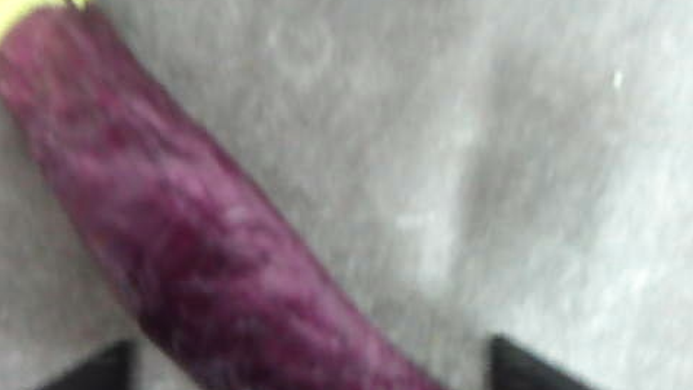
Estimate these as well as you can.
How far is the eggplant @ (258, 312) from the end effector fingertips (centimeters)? 2.3
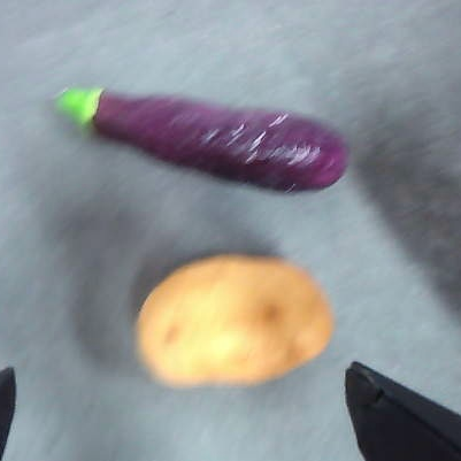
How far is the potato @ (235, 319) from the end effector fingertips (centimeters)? 10.8
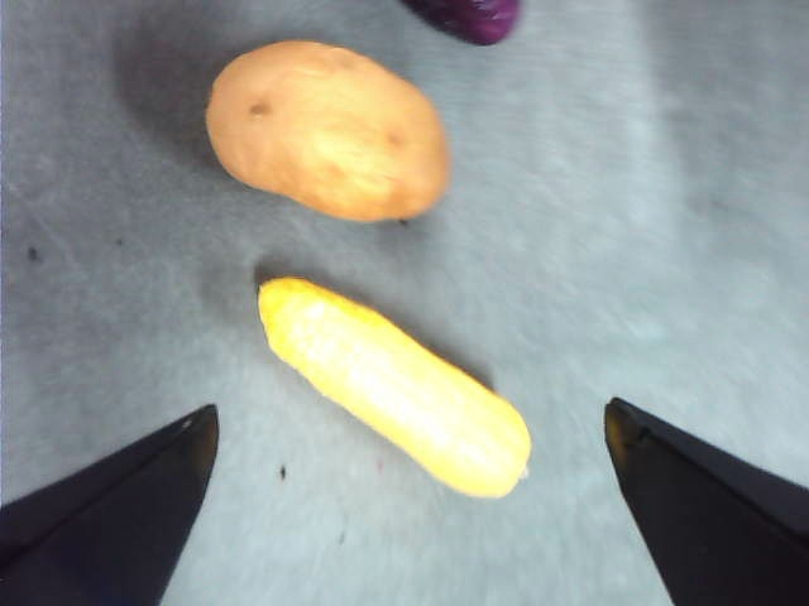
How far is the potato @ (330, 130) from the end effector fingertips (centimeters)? 11.6
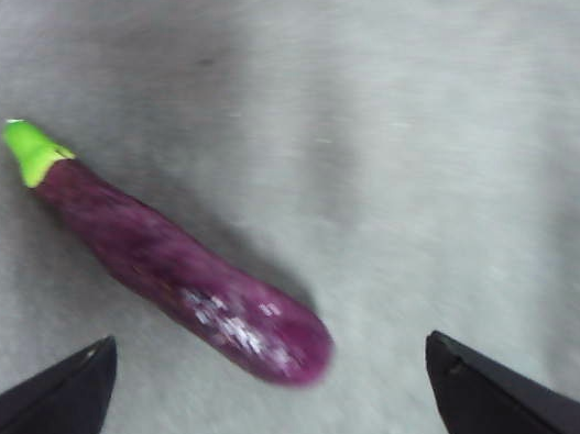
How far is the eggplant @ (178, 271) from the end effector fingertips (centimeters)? 8.5
